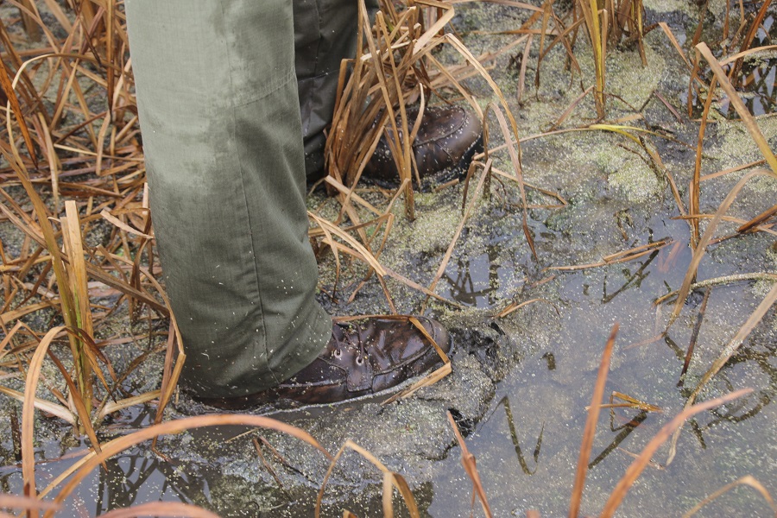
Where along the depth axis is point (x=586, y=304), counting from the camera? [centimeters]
118.5cm.

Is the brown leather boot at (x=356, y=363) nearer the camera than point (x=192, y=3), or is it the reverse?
Point (x=192, y=3).

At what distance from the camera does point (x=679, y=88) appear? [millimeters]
1474mm.

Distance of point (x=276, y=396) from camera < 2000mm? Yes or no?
Yes.

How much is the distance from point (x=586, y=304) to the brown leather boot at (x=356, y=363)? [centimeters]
27.2cm.

